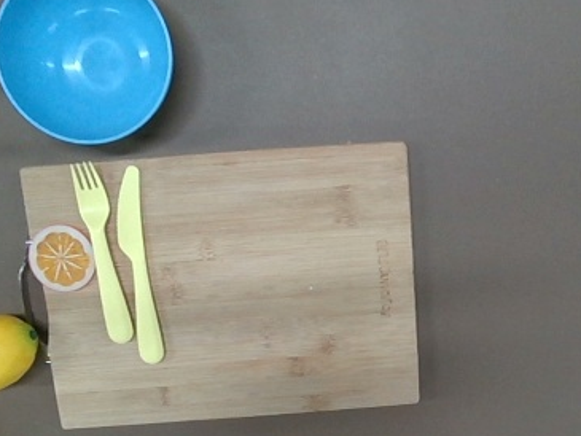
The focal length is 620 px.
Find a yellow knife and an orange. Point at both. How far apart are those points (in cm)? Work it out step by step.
Yellow knife: at (131, 218), depth ≈ 52.4 cm
Orange: at (59, 255), depth ≈ 52.7 cm
Offset in the image plane ≈ 7.0 cm
Depth offset = 52.7 - 52.4 = 0.3 cm
Straight-line distance = sqrt(offset in the image plane^2 + depth offset^2) = sqrt(7.0^2 + 0.3^2) = 7.0 cm
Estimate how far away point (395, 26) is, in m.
0.522
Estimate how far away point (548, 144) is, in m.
0.544
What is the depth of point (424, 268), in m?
0.558
